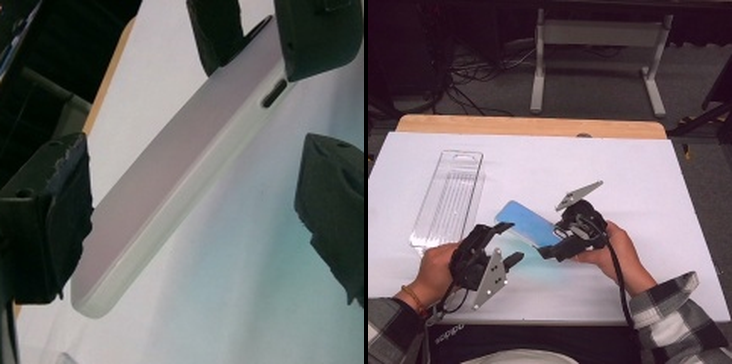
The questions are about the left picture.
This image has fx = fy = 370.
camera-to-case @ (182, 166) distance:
124 millimetres.
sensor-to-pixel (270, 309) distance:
183 millimetres.
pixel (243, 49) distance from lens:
178 millimetres.
